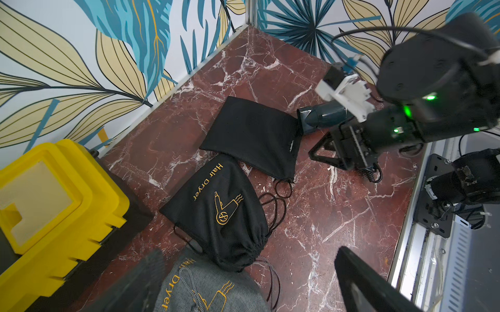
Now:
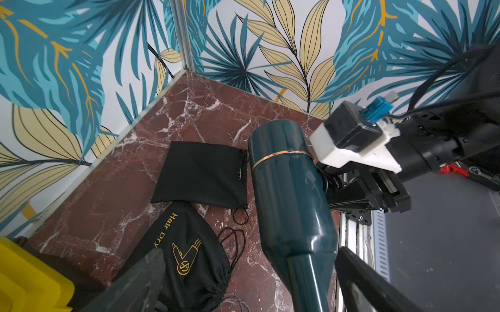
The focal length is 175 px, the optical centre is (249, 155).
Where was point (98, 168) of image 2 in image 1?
[158, 110]
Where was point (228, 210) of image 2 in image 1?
[272, 178]
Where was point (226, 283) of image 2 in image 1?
[263, 245]
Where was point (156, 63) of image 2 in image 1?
[221, 11]
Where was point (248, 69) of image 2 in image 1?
[319, 27]
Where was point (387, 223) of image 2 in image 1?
[472, 243]
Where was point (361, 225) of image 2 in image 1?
[433, 234]
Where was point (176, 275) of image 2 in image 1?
[214, 222]
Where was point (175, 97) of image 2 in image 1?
[234, 51]
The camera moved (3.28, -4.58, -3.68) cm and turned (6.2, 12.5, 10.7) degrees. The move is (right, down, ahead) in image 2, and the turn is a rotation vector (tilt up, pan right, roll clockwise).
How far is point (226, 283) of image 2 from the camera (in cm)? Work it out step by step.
Match in image 1: (263, 245)
Lens distortion: small, but non-square pixels can throw off triangulation
Estimated depth: about 34.5 cm
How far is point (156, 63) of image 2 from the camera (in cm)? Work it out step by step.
Match in image 1: (221, 11)
Lens distortion: small, but non-square pixels can throw off triangulation
Estimated depth: about 64.6 cm
